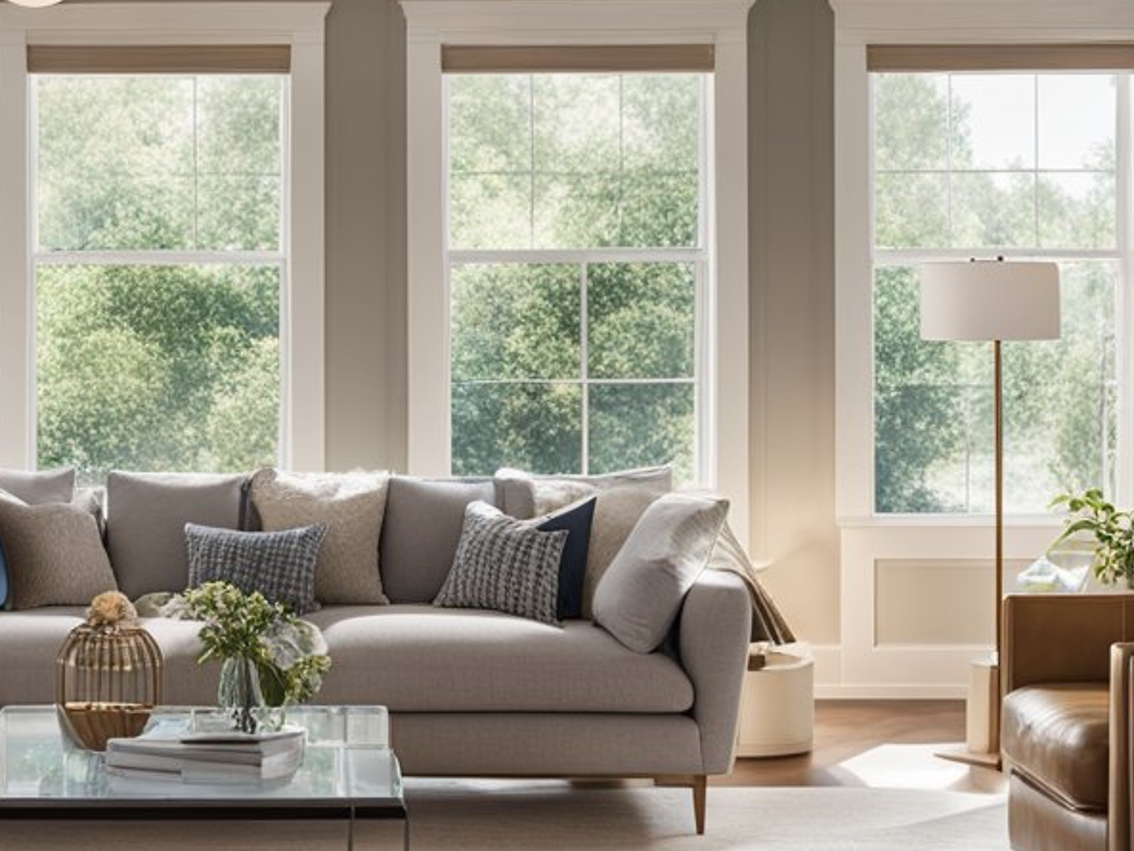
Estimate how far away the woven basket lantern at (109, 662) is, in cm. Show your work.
Endpoints: (104, 591), (104, 750)
Actual size ~ 33.6 cm
Size in pixels = 750 - 591 = 159 px
Focal length ~ 1930 px
Distance = focal length * actual size / size in pixels = 1930 * 33.6 / 159 = 407.8 cm
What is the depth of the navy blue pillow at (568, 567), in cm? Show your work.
Endpoints: (575, 501), (562, 621)
Actual size ~ 34.0 cm
Size in pixels = sqrt((575 - 562)**2 + (621 - 501)**2) = 121 px
Distance = focal length * actual size / size in pixels = 1930 * 34.0 / 121 = 542.3 cm
